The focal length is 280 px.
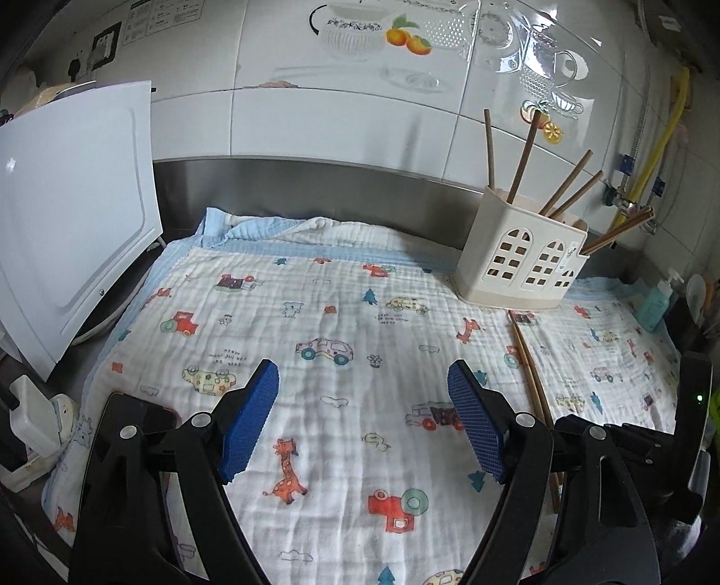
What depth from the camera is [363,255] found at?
38.2 cm

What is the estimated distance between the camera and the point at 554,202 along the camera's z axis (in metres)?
0.25

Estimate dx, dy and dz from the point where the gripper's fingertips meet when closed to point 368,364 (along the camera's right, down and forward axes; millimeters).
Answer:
(5, 32, 115)

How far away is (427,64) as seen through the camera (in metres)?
0.28

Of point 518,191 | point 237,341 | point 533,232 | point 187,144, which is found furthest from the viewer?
point 518,191

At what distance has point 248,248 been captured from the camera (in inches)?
13.97

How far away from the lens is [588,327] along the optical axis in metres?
0.34

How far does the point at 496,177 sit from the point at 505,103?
0.419 ft

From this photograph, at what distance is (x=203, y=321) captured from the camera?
0.25 metres

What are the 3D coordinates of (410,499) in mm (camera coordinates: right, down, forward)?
(33, 146, 152)

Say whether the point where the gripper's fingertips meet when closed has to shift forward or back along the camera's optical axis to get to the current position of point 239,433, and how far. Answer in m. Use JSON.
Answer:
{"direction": "back", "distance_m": 0.058}

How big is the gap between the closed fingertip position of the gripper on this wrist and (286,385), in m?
0.11

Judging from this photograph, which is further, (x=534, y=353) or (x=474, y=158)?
(x=474, y=158)

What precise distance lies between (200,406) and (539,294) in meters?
0.42

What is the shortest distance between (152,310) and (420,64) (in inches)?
17.89

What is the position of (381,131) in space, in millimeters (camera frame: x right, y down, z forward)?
(26, -226, 346)

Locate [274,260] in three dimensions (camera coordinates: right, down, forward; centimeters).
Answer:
(-11.4, -3.9, 34.2)

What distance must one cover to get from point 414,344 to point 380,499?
15.6 cm

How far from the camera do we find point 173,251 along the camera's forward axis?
0.31m

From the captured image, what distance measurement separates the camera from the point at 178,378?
19.0 cm

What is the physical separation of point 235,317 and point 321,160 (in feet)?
0.80

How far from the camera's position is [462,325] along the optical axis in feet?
1.00

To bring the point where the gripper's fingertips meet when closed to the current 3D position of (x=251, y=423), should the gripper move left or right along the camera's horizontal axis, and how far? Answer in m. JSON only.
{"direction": "left", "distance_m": 0.039}

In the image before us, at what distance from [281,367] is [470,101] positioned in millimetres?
417

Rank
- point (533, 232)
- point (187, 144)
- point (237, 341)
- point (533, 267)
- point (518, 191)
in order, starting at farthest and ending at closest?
point (518, 191), point (187, 144), point (533, 267), point (533, 232), point (237, 341)

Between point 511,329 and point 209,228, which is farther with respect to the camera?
point 209,228

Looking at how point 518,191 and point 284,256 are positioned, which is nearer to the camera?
point 284,256
